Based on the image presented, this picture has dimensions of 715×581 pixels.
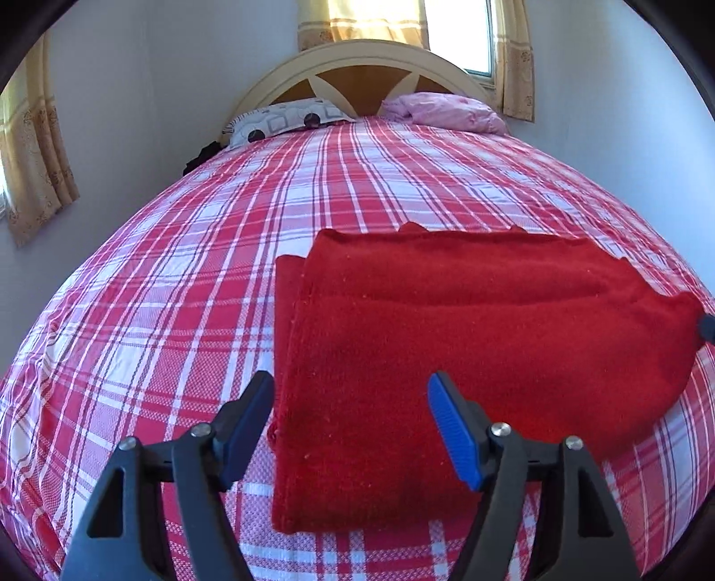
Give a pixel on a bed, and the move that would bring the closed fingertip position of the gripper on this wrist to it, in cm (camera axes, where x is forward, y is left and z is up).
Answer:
[224, 250], offset (18.6, 15.9, 10.4)

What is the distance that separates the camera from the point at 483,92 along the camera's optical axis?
1164mm

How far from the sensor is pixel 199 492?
46 millimetres

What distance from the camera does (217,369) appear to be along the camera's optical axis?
0.19 m

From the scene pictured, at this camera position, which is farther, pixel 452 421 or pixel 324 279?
pixel 324 279

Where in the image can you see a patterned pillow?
(286, 119)

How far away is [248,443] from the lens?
7.8cm

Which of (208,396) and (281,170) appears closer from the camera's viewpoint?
(208,396)

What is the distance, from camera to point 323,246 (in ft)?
0.79

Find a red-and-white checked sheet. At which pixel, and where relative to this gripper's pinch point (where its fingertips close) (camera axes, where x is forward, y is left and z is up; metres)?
(148,322), offset (0.098, 0.209, 0.017)

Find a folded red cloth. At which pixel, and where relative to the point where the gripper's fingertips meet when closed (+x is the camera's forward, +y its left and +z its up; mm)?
[447,340], offset (36, -63, 12)

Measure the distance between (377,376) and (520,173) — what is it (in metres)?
0.66

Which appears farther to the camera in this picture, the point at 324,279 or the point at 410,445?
the point at 324,279

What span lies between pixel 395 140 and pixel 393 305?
0.79 m

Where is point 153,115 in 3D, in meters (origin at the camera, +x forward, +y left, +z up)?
(1.152, 1.326, 1.283)

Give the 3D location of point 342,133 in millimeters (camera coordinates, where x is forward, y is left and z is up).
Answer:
(899, 25, 656)

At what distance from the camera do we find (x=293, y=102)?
1055mm

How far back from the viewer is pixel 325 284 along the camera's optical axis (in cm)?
20.0

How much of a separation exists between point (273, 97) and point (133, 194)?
3.375 feet

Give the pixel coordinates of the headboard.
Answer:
[358, 67]

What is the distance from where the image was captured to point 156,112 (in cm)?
116.1

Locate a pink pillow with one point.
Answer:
(447, 112)

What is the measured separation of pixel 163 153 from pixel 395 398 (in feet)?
6.95
